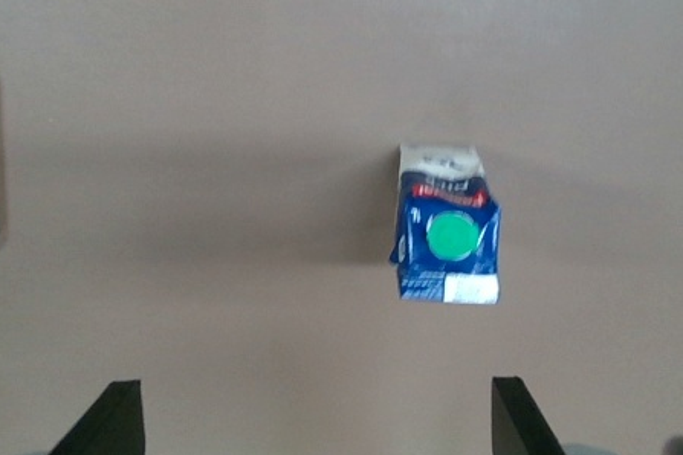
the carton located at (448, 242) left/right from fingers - Right by 78 mm.
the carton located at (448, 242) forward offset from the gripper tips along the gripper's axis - 251 mm.
